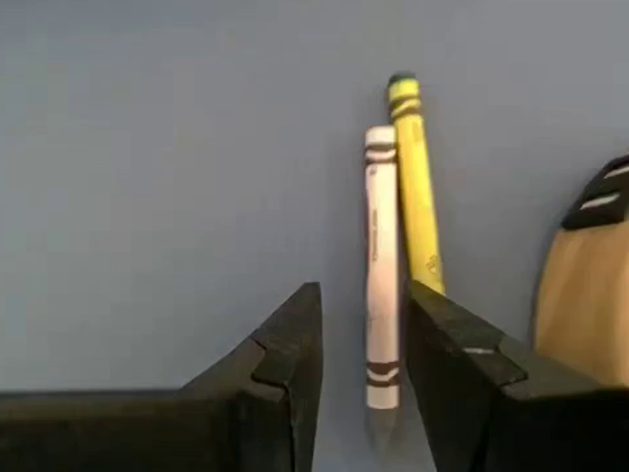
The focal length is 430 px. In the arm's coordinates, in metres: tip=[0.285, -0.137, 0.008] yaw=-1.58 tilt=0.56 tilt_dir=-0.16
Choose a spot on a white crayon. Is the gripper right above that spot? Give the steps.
White crayon: at (381, 249)
Going straight down, the gripper lands at: (353, 309)
Offset right in the picture ~ 0.007 m
Offset up in the picture ~ 0.016 m
Picture right, in the arm's axes = (cos(yaw), sin(yaw)) = (cos(-1.58), sin(-1.58)) = (-0.009, -1.000)
Picture up, in the arm's axes = (-sin(yaw), cos(yaw)) = (1.000, -0.009)
Move = offset right * picture right + offset up * picture up = 0.007 * (-0.009, -1.000) + 0.016 * (1.000, -0.009) = (0.016, -0.007) m
Goal = tip + move = (0.285, -0.137) + (0.016, -0.007) = (0.301, -0.144) m
Length of the move = sqrt(0.016**2 + (-0.007)**2) = 0.017 m
Lined up (within 0.02 m)? 0.017 < 0.02, so yes
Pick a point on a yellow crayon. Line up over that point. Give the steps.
Yellow crayon: at (418, 185)
Going straight down, the gripper lands at: (353, 309)
Offset right in the picture ~ 0.018 m
Offset up in the picture ~ 0.034 m
Picture right, in the arm's axes = (cos(yaw), sin(yaw)) = (cos(-1.58), sin(-1.58)) = (-0.009, -1.000)
Picture up, in the arm's axes = (-sin(yaw), cos(yaw)) = (1.000, -0.009)
Move = offset right * picture right + offset up * picture up = 0.018 * (-0.009, -1.000) + 0.034 * (1.000, -0.009) = (0.034, -0.018) m
Goal = tip + move = (0.285, -0.137) + (0.034, -0.018) = (0.319, -0.155) m
Length of the move = sqrt(0.034**2 + (-0.018)**2) = 0.038 m
Lined up before moving (within 0.02 m)? 0.038 >= 0.02, so no
